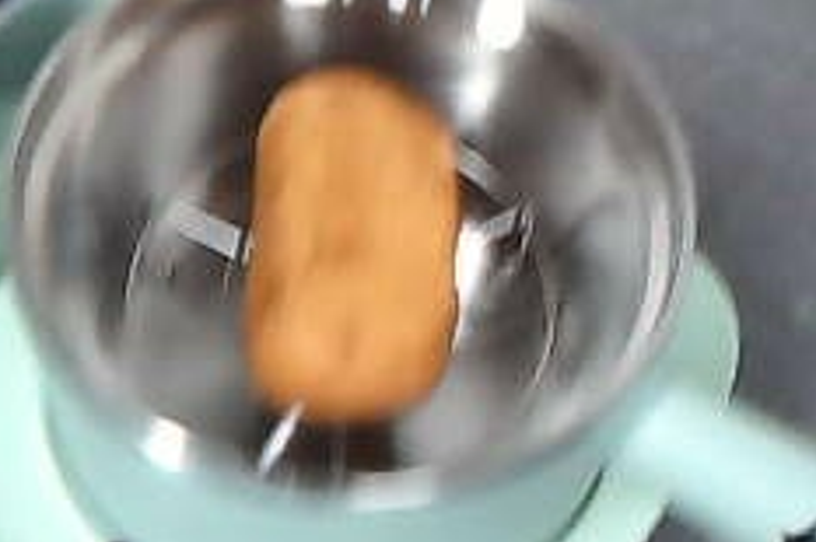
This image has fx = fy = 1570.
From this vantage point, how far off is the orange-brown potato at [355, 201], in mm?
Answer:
358 millimeters.
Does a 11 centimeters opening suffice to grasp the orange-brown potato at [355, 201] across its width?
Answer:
Yep.
